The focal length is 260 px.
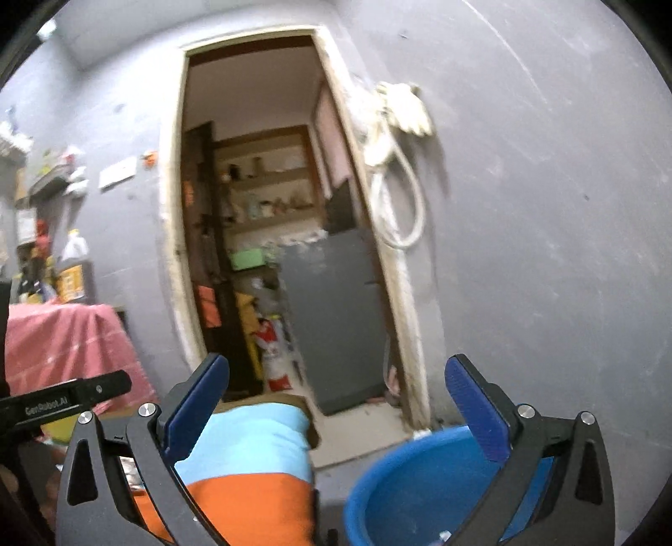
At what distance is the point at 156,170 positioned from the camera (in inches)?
27.75

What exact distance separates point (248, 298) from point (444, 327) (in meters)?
1.263

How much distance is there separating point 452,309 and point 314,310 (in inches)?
24.26

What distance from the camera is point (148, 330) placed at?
2.227 feet

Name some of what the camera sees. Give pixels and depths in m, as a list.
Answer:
- blue basin (424, 487): 0.290 m

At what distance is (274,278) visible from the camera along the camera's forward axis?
5.547ft

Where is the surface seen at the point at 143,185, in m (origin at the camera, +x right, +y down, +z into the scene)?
(-0.681, -0.340, 0.691)

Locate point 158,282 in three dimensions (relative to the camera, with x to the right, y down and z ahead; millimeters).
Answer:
(-565, 7, 700)

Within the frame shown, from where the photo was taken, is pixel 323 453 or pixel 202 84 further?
pixel 202 84

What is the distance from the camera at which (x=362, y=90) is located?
2.703 feet

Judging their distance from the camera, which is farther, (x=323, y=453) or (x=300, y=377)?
(x=300, y=377)

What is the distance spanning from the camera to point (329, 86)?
908mm

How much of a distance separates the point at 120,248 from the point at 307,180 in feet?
5.775

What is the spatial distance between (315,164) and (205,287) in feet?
4.453

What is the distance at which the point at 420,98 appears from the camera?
610 millimetres

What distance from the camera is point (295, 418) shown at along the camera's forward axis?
287 mm

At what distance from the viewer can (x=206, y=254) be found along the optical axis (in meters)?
1.510

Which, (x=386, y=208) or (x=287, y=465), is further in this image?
(x=386, y=208)
